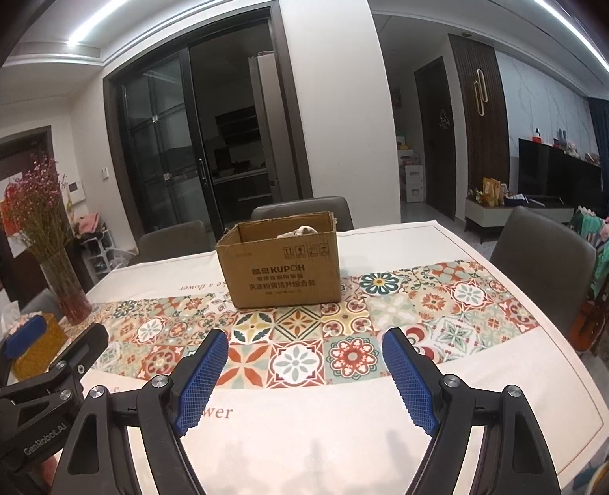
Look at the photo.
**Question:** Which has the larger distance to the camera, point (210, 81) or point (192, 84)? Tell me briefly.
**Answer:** Point (210, 81) is more distant.

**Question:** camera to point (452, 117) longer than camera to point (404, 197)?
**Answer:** no

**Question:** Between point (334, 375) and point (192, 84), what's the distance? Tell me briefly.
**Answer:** I'd say 6.4 feet.

